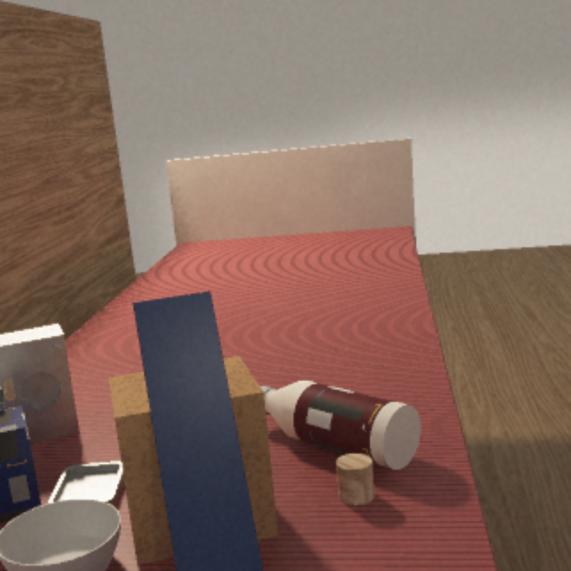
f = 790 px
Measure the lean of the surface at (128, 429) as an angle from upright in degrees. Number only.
0

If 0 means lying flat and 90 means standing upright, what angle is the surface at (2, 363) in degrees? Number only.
90

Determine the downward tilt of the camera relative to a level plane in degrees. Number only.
14

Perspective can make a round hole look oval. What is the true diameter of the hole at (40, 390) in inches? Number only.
1.8

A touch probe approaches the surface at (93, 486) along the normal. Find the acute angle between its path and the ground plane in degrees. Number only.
90

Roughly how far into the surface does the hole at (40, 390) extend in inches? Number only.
0.4

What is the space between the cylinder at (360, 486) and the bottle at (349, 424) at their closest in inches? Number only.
0.9

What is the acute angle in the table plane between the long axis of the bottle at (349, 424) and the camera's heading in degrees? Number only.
47

